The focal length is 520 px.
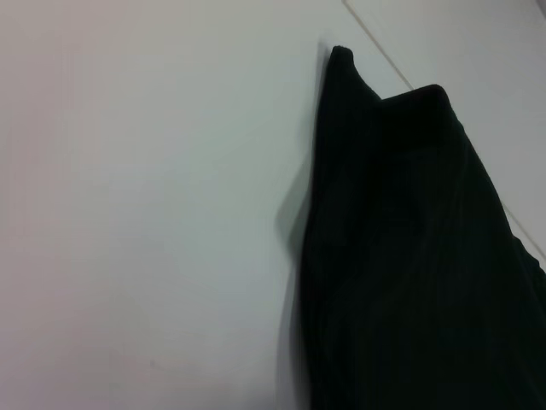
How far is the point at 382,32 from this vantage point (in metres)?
0.348

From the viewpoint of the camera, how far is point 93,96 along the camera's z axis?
16.7 cm

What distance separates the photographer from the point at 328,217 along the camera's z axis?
22.0 cm

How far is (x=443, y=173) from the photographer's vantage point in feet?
0.770

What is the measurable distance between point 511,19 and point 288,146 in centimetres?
53.7

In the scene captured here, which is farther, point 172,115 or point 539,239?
point 539,239

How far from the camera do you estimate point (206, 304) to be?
6.87 inches

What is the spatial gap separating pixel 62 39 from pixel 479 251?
22.8 centimetres

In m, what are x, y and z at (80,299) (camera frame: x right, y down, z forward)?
(-0.051, 0.025, 0.144)

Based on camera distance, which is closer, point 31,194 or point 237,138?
point 31,194

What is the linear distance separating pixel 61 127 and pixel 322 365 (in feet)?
0.398

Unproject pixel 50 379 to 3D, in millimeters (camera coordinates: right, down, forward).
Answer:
(-55, 43, 132)

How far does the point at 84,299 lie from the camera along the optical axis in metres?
0.145

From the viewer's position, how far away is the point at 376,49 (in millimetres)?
333

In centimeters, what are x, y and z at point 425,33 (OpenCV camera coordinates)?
(12.3, -13.6, 40.7)

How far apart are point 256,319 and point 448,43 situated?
34.5cm

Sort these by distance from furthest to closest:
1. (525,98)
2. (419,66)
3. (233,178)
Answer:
(525,98)
(419,66)
(233,178)

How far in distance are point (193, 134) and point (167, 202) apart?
32 millimetres

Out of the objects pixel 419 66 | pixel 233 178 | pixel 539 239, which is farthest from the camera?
pixel 539 239

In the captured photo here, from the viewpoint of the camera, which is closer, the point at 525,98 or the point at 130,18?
the point at 130,18

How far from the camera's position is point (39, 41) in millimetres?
159

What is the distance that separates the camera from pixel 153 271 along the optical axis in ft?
0.537

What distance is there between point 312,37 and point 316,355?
0.169 metres
